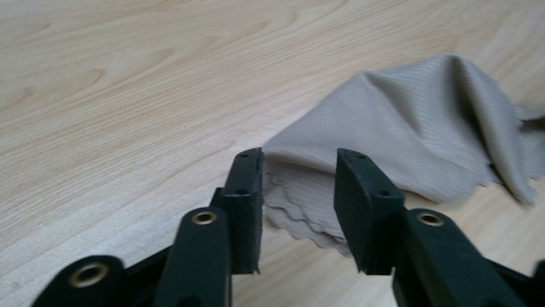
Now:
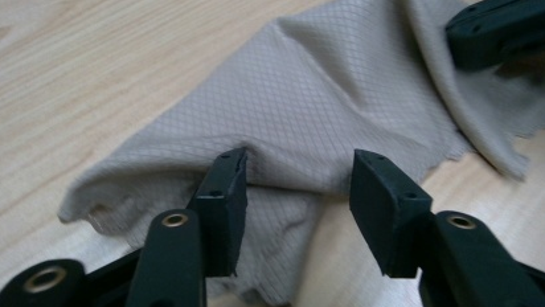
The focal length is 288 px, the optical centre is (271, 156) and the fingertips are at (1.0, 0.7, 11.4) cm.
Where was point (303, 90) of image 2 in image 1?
[383, 122]
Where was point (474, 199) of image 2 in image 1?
[497, 214]
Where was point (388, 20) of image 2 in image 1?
[446, 84]
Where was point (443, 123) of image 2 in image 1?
[481, 159]
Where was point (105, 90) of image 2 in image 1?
[241, 101]
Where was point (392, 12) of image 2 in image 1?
[449, 79]
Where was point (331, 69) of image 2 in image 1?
[402, 111]
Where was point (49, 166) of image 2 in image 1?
[207, 145]
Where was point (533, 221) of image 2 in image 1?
[539, 237]
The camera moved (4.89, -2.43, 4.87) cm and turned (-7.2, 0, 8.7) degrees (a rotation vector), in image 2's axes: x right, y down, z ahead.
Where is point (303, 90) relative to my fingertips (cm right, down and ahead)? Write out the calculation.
In image 1: (383, 122)
Lens distortion: small
With the camera's turn undone = (383, 122) rotated by (7.2, 0, -8.7) degrees = (377, 67)
Shift in x = 377 − 303 = 74 px
Pixels from centre = 377 − 271 = 106 px
Depth = (focal length × move right − pixels from centre × move ahead) ÷ shift = (288 × 4.89 − 106 × 4.87) ÷ 74 = (1408.32 − 516.22) ÷ 74 = 892.1 ÷ 74 = 12.1 cm
Right of the camera = (x − centre x) × depth ÷ focal length = (303 − 271) × 12.1 ÷ 288 = 1.3 cm
Down from the camera = (y − centre y) × depth ÷ focal length = (90 − 156) × 12.1 ÷ 288 = -2.8 cm
From the fingertips = (right, down, depth) − fingertips = (1.3, -2.8, 12.1) − (1.0, 0.7, 11.4) = (0.3, -3.5, 0.7) cm
Would the fingertips close on that exact spot? no
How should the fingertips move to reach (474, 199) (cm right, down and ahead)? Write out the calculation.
In image 1: (497, 214)
Lens distortion: small
With the camera's turn undone = (497, 214) rotated by (7.2, 0, -8.7) degrees = (498, 143)
Shift in y = 143 − 199 = -56 px
Pixels from centre = 143 − 156 = -13 px
Depth = (focal length × move down − pixels from centre × move ahead) ÷ shift = (288 × (-2.43) − (-13) × 4.87) ÷ (-56) = (-699.84 − (-63.31)) ÷ (-56) = -636.53 ÷ (-56) = 11.4 cm
Right of the camera = (x − centre x) × depth ÷ focal length = (474 − 271) × 11.4 ÷ 288 = 8.0 cm
Down from the camera = (y − centre y) × depth ÷ focal length = (199 − 156) × 11.4 ÷ 288 = 1.7 cm
From the fingertips = (right, down, depth) − fingertips = (8.0, 1.7, 11.4) − (1.0, 0.7, 11.4) = (7.0, 1.0, 0.0) cm
Would the fingertips close on that exact spot? no
